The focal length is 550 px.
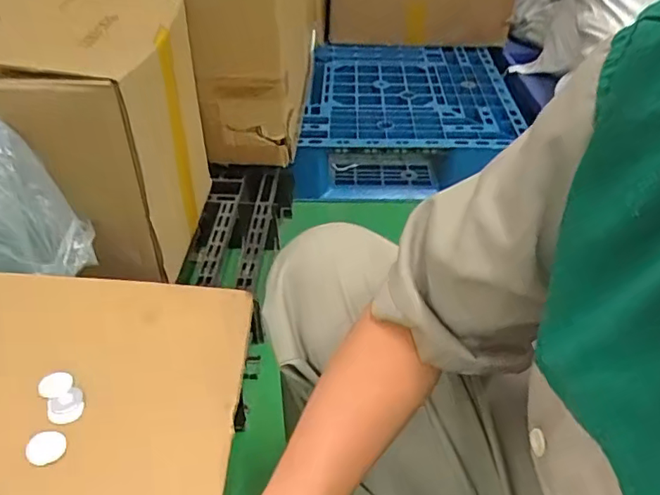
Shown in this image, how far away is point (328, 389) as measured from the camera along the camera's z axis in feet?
1.23

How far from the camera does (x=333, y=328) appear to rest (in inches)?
20.42

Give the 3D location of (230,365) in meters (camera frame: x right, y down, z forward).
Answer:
(-0.091, 0.108, 0.497)

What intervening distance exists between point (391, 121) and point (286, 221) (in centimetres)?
35.4

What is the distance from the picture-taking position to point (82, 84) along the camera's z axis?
645mm

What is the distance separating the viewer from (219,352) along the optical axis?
505 mm

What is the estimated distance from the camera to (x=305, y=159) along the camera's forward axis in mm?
1242

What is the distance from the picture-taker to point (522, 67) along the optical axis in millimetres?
1589

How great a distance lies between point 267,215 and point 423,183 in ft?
1.42

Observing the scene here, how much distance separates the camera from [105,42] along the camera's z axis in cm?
80.8

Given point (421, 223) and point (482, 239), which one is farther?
point (421, 223)

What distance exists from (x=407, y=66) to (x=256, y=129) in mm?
650

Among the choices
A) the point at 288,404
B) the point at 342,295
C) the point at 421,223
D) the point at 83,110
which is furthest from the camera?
the point at 83,110

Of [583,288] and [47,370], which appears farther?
[47,370]

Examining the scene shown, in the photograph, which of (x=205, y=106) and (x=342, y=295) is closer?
(x=342, y=295)

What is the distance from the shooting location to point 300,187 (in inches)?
51.41

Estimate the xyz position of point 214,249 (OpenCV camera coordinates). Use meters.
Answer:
(-0.209, 0.004, 0.992)

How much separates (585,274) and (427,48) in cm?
151.0

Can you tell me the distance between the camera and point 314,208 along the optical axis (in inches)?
51.09

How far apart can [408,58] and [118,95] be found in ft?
3.64

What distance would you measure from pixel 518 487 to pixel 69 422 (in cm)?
36.6

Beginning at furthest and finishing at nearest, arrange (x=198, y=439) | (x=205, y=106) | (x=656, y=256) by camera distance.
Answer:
(x=205, y=106)
(x=198, y=439)
(x=656, y=256)

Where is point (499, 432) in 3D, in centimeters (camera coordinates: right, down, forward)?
(13.9, 15.1, 44.8)
